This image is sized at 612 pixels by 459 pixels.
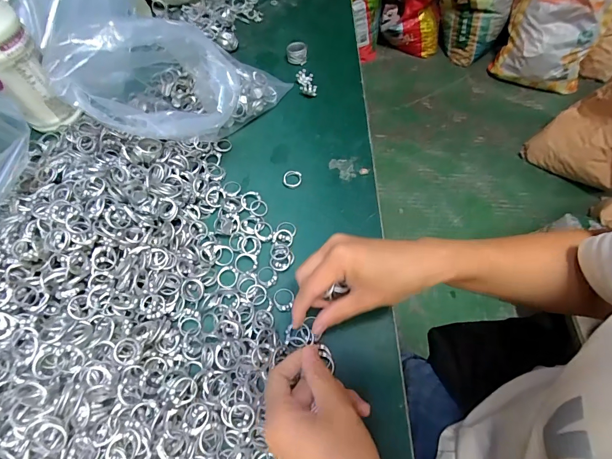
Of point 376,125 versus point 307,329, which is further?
point 376,125

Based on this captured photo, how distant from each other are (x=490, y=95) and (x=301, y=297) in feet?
5.236

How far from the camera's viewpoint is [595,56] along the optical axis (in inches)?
54.80

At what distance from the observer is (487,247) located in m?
0.320

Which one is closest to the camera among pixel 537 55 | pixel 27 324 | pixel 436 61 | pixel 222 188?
pixel 27 324

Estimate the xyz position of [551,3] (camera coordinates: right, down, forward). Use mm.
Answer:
(903, -834, 1293)

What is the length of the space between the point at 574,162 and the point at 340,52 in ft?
3.650

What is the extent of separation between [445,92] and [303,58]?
126.6cm

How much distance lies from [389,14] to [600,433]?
5.596 feet

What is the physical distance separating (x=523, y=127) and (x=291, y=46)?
4.297 ft

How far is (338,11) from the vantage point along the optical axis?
1.776 feet

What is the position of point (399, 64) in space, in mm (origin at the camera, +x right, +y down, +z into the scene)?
(440, -784, 1651)

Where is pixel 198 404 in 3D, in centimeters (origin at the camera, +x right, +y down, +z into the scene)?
(-8.8, 14.1, 28.8)

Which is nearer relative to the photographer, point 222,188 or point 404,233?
point 222,188

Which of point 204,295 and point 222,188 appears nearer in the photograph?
point 204,295

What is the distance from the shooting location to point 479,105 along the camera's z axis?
149.4 cm

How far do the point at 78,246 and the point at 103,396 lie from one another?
0.410ft

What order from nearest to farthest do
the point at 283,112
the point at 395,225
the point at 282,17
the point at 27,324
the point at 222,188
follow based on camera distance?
1. the point at 27,324
2. the point at 222,188
3. the point at 283,112
4. the point at 282,17
5. the point at 395,225

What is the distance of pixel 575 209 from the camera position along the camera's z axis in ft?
4.014

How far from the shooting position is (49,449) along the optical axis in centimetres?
25.0

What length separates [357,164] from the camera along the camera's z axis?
41.2cm

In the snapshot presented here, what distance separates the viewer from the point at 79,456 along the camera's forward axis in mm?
256

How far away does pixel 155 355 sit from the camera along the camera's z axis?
0.306 meters
